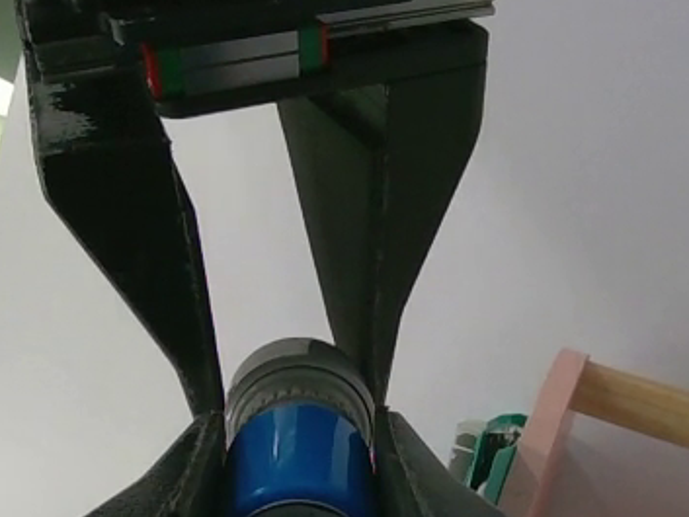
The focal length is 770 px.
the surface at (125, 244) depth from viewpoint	135mm
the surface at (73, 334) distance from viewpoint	672mm
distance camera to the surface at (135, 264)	137mm
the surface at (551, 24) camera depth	575mm
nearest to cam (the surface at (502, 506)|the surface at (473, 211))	the surface at (502, 506)
